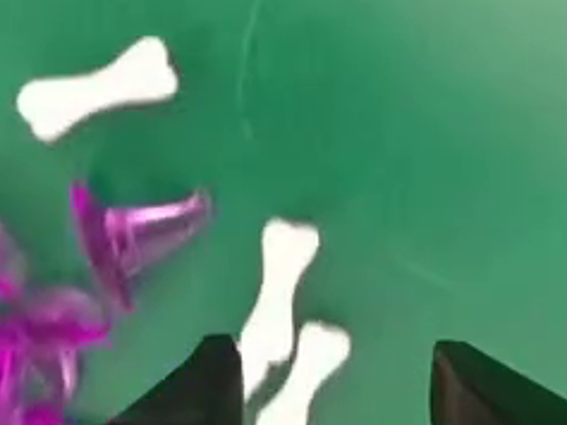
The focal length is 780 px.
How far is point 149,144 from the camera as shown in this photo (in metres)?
0.131

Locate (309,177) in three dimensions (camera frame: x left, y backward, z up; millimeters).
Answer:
(-4, -134, 6)

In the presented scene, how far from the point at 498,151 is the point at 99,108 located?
0.223 feet

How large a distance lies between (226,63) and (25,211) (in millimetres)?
43

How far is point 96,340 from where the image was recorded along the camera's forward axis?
140 mm

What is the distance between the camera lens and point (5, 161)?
131mm

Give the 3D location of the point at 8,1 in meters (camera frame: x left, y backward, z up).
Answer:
(0.044, -0.123, 0.033)

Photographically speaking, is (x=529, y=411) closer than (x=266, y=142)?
Yes

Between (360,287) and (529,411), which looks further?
(360,287)

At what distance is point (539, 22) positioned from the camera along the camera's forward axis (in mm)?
128

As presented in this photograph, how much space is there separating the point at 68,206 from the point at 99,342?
0.026 meters

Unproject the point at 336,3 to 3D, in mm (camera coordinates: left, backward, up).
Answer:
(-8, -126, 33)

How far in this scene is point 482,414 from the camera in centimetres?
8.3

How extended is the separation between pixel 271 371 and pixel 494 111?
0.201ft

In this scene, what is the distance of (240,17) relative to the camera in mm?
125

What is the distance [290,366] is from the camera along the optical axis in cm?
14.4

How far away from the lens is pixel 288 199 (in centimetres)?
13.5

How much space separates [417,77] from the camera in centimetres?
13.0
